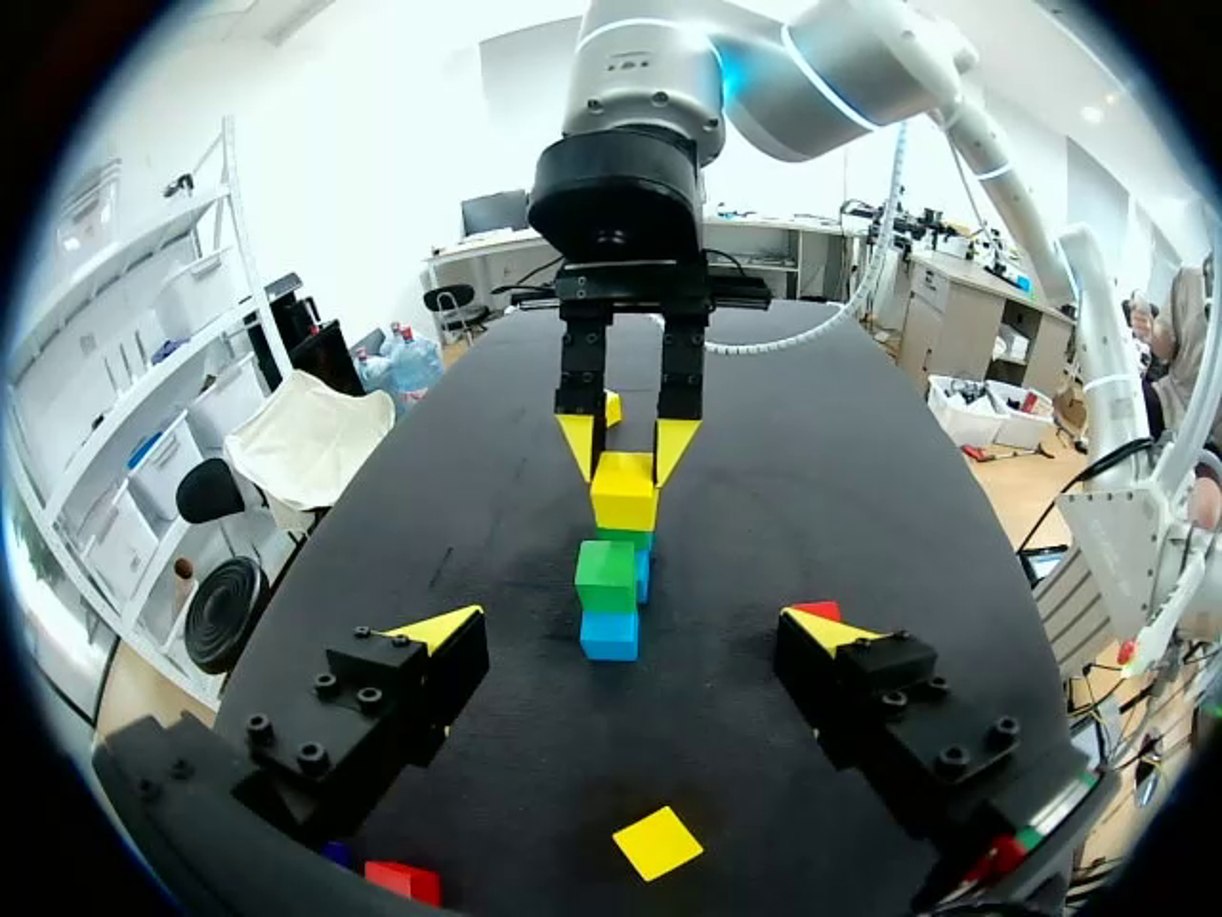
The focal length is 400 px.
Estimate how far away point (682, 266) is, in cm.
18.0
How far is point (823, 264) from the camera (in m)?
2.403
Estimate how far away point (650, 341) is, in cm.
57.7
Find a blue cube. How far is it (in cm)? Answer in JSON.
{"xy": [608, 631], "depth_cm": 21.1}
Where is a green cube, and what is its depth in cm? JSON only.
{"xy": [604, 581], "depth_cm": 20.6}
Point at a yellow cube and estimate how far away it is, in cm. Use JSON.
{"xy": [621, 491], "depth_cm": 19.8}
